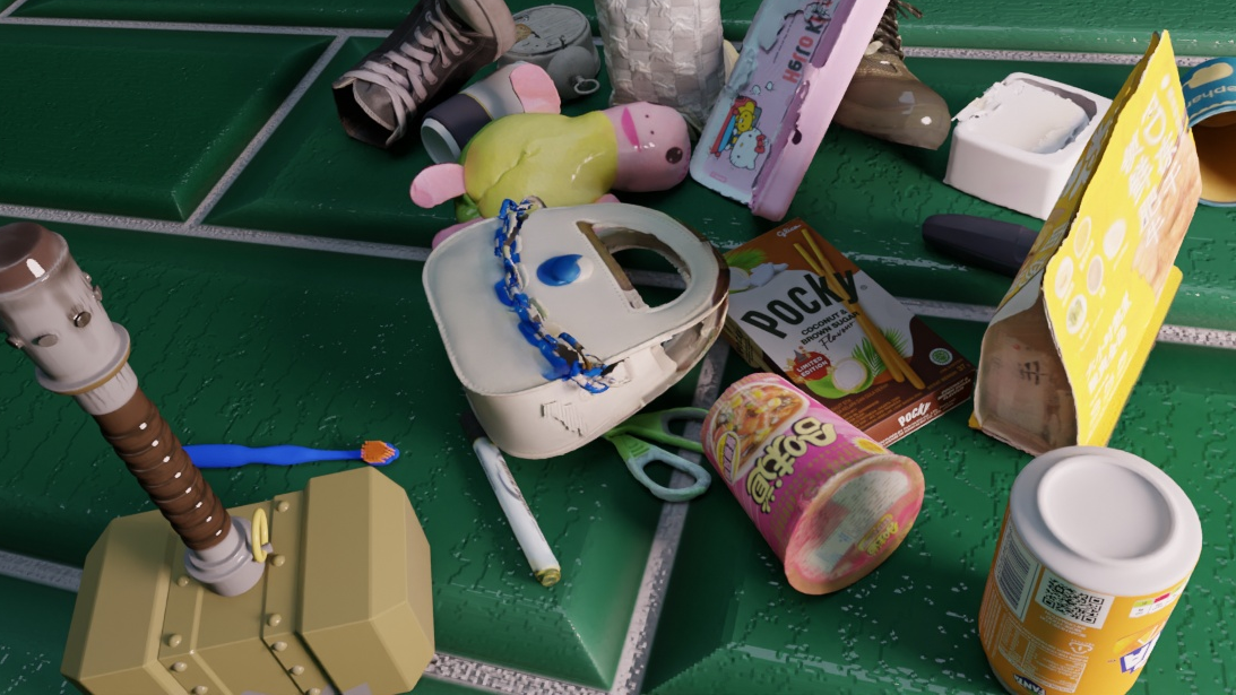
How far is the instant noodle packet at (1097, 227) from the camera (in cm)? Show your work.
Edge pixels: (1169, 34), (981, 431)
Actual span ≈ 24.9 cm
Span in pixels = √((1169 − 981)² + (431 − 34)²) = 439 px
Focal length ≈ 1040 px
Distance from the camera = focal length × actual span / span in pixels = 1040 × 24.9 / 439 = 59.0 cm
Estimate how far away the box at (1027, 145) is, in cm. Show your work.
Edge pixels: (953, 117), (1078, 160)
Actual span ≈ 10.3 cm
Span in pixels = √((1078 − 953)² + (160 − 117)²) = 132 px
Distance from the camera = focal length × actual span / span in pixels = 1040 × 10.3 / 132 = 81.2 cm
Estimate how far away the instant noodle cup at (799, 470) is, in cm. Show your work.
Edge pixels: (746, 375), (874, 570)
Actual span ≈ 13.8 cm
Span in pixels = √((874 − 746)² + (570 − 375)²) = 233 px
Distance from the camera = focal length × actual span / span in pixels = 1040 × 13.8 / 233 = 61.6 cm
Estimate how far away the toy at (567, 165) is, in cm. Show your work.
Edge pixels: (409, 194), (687, 125)
Actual span ≈ 23.4 cm
Span in pixels = √((687 − 409)² + (194 − 125)²) = 286 px
Distance from the camera = focal length × actual span / span in pixels = 1040 × 23.4 / 286 = 85.1 cm
